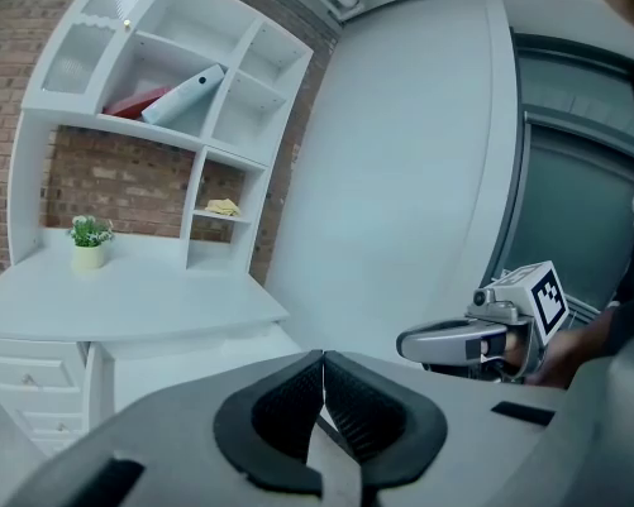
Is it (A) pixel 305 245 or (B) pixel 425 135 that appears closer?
(B) pixel 425 135

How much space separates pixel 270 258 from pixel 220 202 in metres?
0.65

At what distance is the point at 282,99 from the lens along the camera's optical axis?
732 mm

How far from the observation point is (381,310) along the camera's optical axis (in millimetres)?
752

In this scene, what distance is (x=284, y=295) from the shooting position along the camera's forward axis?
123.1cm

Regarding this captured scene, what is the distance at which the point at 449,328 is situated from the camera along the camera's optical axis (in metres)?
0.19

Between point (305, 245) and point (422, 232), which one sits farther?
point (305, 245)

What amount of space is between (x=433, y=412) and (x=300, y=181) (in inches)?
49.28

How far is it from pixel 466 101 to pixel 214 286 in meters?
1.21

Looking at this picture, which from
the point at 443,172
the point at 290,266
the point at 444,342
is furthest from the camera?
the point at 290,266

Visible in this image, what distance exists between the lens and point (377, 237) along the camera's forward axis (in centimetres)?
78.8

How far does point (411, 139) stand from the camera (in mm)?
681

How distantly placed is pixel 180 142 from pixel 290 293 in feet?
3.23

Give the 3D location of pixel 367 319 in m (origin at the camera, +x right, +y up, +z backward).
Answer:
(0.221, -0.289, -0.796)

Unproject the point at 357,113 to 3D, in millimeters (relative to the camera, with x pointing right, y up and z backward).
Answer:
(212, 755, -883)

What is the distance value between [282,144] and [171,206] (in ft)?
2.45

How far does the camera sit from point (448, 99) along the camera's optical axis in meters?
0.56

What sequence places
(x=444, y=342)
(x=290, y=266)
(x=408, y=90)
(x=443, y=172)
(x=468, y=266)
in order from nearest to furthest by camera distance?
(x=444, y=342) → (x=468, y=266) → (x=443, y=172) → (x=408, y=90) → (x=290, y=266)

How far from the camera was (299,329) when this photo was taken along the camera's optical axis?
111.1cm

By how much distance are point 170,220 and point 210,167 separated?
34.5cm

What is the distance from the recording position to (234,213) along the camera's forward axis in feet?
2.58

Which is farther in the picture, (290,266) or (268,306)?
(290,266)

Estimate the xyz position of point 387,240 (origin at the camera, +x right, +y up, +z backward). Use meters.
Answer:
(0.290, 0.053, -0.754)
